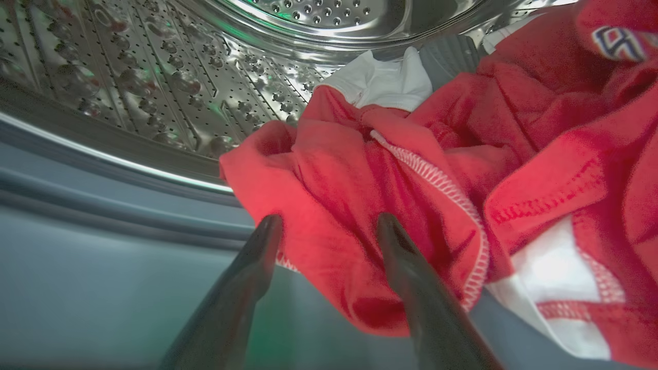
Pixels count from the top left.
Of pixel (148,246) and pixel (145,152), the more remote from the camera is pixel (145,152).
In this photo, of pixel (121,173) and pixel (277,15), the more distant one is pixel (277,15).
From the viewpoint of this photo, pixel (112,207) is 12.6 centimetres away.
